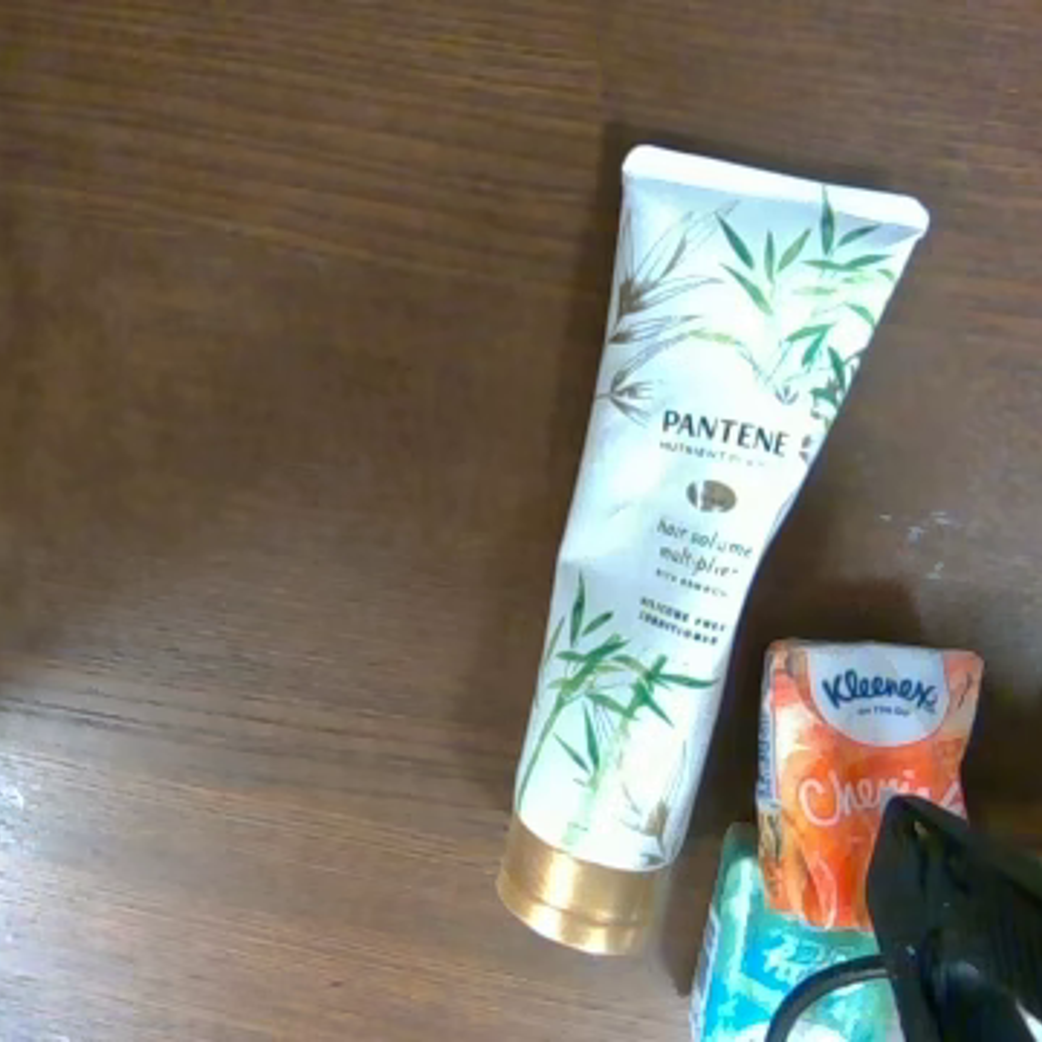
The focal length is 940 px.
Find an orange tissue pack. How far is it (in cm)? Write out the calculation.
Position in the image: (869, 704)
Endpoints: (849, 927), (875, 644)
Span in the image = sqrt((875 - 849)^2 + (927 - 644)^2) = 284 px
Actual span ≈ 7.7 cm
Depth = focal length * actual span / span in the image = 940 * 7.7 / 284 = 25.5 cm
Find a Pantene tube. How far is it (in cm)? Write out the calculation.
Position in the image: (762, 256)
Endpoints: (625, 952), (779, 174)
Span in the image = sqrt((779 - 625)^2 + (952 - 174)^2) = 793 px
Actual span ≈ 21.3 cm
Depth = focal length * actual span / span in the image = 940 * 21.3 / 793 = 25.2 cm
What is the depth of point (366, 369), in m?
0.28
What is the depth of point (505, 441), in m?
0.28
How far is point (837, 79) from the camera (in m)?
0.24
